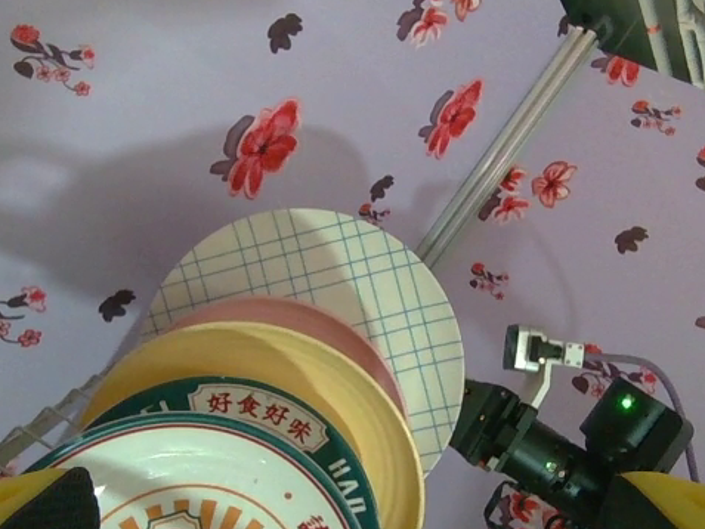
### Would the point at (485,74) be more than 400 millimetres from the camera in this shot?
Yes.

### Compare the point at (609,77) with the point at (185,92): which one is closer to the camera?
Closer: the point at (185,92)

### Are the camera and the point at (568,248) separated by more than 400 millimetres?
Yes.

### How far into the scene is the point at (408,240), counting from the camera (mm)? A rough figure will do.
883 millimetres, roughly.

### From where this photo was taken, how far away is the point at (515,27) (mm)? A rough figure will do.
Roughly 779 millimetres.

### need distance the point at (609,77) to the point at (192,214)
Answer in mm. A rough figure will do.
Around 620 millimetres.

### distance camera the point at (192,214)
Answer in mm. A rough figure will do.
It's 615 millimetres away.

